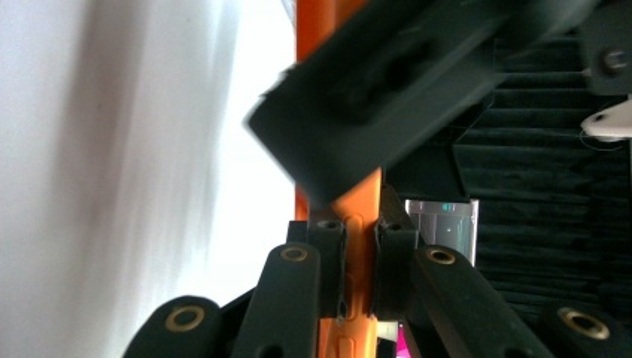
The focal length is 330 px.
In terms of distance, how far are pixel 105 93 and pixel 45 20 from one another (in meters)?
0.027

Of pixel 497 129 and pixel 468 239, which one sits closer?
pixel 468 239

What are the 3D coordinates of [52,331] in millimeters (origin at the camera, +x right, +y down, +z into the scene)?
(-86, 50, 105)

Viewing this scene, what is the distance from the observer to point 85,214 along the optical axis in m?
0.114

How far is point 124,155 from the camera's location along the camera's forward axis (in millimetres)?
129

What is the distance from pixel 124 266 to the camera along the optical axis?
0.434 ft

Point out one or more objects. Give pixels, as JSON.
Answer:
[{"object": "case", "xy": [362, 224]}]

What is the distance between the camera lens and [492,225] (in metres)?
1.842

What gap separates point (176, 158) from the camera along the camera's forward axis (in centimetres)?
16.0

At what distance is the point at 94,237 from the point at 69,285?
17 mm

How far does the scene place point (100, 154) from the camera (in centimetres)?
11.8

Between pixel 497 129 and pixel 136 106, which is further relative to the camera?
pixel 497 129

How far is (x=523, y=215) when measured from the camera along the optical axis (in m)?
1.826

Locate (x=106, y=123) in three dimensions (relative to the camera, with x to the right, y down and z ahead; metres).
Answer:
(-0.078, -0.021, 0.119)

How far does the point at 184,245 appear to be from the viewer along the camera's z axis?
0.171m

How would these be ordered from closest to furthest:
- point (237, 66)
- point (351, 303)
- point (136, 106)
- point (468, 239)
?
point (351, 303), point (136, 106), point (237, 66), point (468, 239)

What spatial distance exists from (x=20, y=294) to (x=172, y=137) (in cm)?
8.3

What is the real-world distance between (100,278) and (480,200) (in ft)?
6.620
